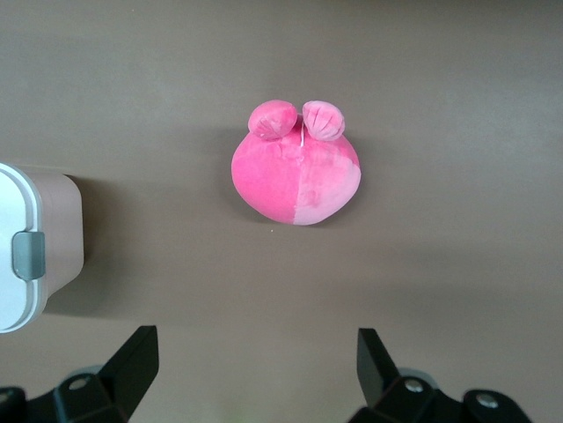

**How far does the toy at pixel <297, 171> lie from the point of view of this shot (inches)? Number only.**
17.1

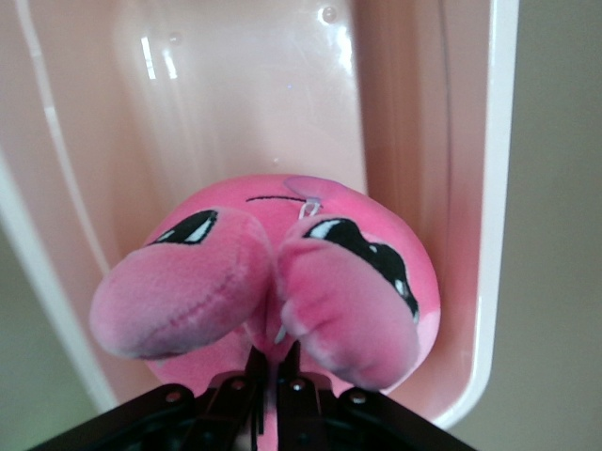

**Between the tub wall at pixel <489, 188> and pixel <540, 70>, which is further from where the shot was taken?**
pixel <540, 70>

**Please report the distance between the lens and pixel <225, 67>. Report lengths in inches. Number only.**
10.7

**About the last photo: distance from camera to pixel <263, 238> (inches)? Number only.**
5.0

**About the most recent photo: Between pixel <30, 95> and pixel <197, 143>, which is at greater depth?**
pixel <197, 143>

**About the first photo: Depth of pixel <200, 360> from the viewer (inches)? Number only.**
25.1

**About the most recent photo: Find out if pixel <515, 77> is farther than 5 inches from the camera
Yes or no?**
Yes

